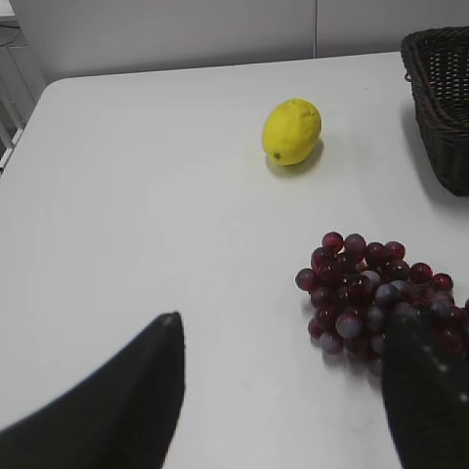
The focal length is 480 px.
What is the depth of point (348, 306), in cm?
33.7
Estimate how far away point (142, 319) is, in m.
0.391
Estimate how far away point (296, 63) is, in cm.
66.9
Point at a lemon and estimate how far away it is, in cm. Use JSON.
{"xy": [291, 132], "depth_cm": 48.2}
